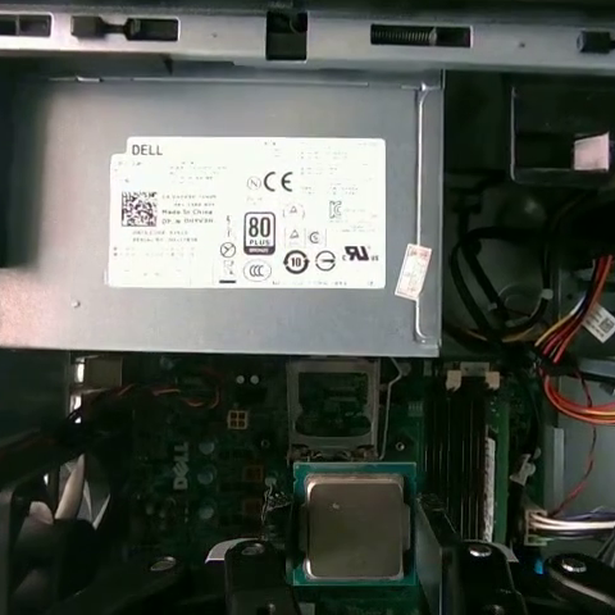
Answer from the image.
For an observer opposite the camera and looking at it, does the cpu located at (356,524) appear to the left of the grey power supply located at (212,206)?
A: no
B: yes
B

In top-left-origin pixel coordinates, is the y of the cpu located at (356,524) minus the y of the grey power supply located at (212,206) positive or negative?
A: positive
B: negative
A

To start with the leftmost of the two items in the image, which should the arm pick up, the grey power supply located at (212,206) or the cpu located at (356,524)?
A: the grey power supply
B: the cpu
A

